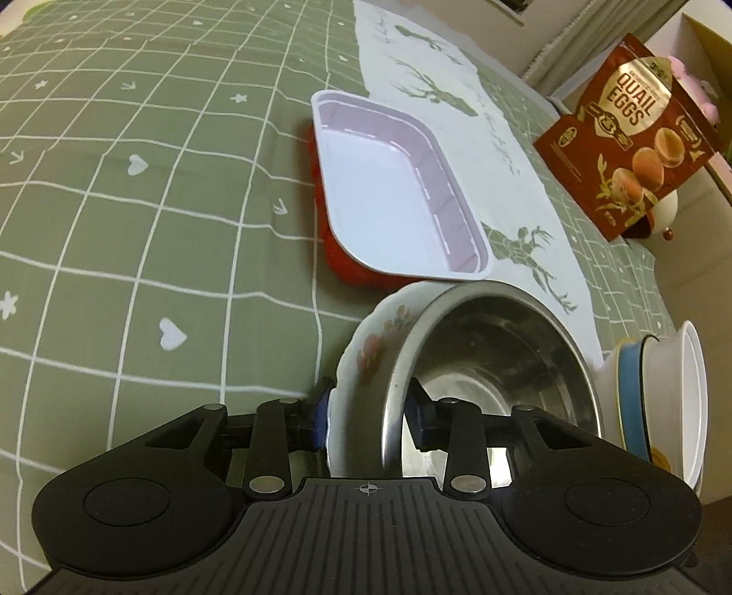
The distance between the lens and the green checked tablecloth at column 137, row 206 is 15.2 cm.
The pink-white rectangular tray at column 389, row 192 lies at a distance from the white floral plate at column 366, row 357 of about 16.3 cm.
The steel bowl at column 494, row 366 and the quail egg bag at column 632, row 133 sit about 58.3 cm from each other.
